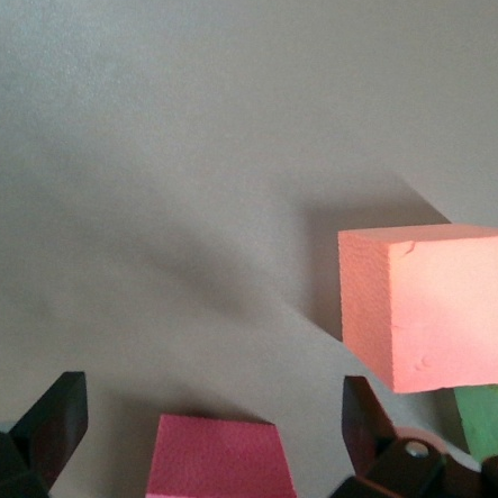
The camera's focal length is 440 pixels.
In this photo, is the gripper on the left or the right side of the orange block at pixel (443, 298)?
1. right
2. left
2

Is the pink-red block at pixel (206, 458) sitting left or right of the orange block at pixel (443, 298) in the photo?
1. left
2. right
1

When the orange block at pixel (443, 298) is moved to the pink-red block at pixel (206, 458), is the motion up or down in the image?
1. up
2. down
2

